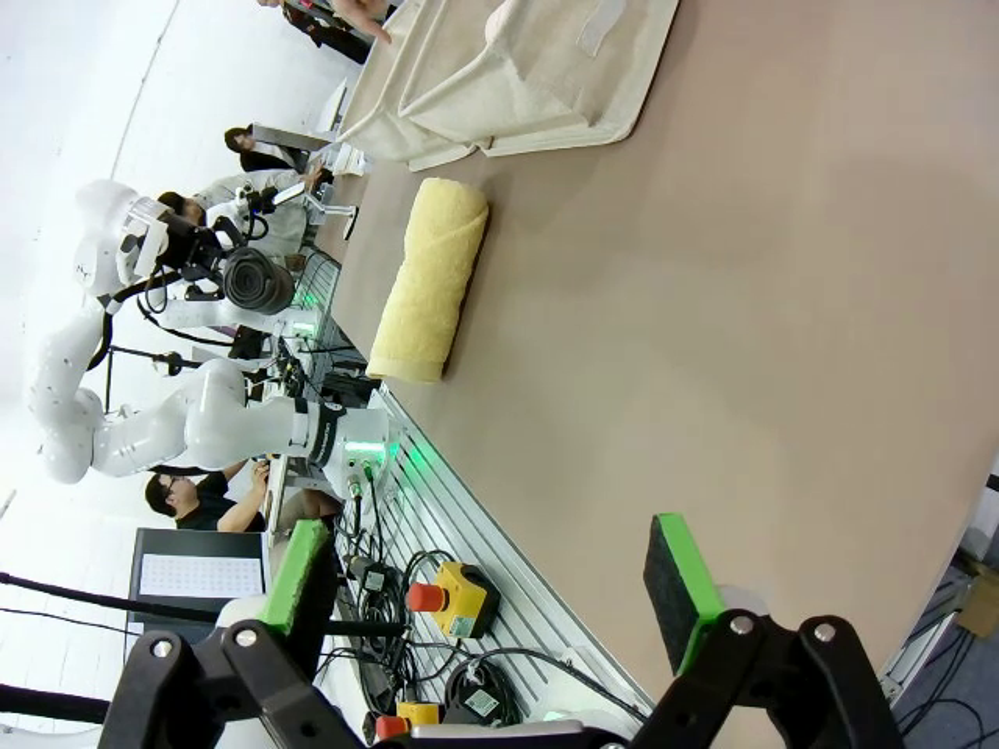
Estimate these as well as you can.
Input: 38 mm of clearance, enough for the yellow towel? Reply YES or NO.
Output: NO
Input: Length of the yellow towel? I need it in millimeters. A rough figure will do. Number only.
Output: 211
